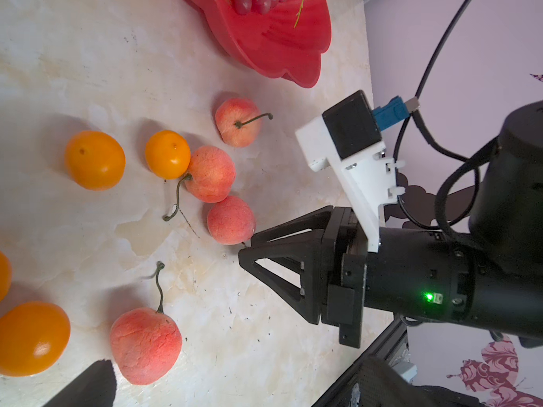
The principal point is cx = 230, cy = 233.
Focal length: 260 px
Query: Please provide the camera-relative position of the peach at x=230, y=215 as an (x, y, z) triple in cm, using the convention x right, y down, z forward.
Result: (-0.4, -0.8, 21.6)
